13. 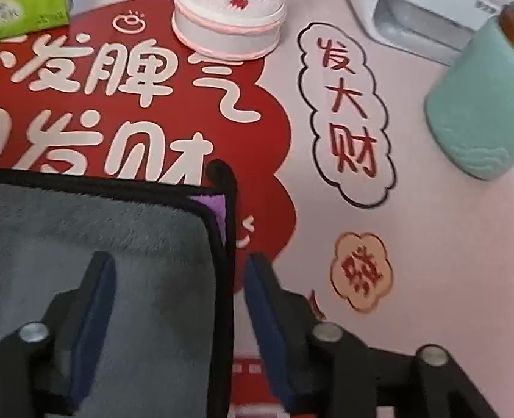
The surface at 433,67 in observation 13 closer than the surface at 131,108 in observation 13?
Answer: no
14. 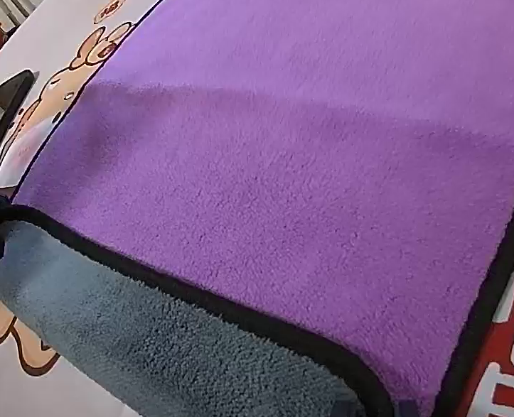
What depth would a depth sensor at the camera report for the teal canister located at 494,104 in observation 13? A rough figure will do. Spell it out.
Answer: twenty-six centimetres
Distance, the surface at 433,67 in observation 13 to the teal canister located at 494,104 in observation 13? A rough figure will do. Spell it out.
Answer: sixteen centimetres
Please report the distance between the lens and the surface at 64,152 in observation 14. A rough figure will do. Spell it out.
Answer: twenty-six centimetres
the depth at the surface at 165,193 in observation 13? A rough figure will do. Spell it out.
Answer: twenty-three centimetres
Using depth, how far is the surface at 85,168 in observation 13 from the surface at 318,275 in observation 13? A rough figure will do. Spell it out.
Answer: seventeen centimetres
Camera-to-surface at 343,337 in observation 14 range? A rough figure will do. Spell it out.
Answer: thirteen centimetres
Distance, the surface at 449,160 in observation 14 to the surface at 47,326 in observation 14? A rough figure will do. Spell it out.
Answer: nineteen centimetres
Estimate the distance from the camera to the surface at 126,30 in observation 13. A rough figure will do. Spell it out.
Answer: thirty-one centimetres
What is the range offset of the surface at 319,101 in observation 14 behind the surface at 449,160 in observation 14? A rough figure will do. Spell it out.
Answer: four centimetres
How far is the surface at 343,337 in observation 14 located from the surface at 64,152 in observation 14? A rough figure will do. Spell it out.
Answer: twenty-two centimetres
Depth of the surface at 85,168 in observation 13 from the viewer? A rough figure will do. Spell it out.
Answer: twenty-three centimetres
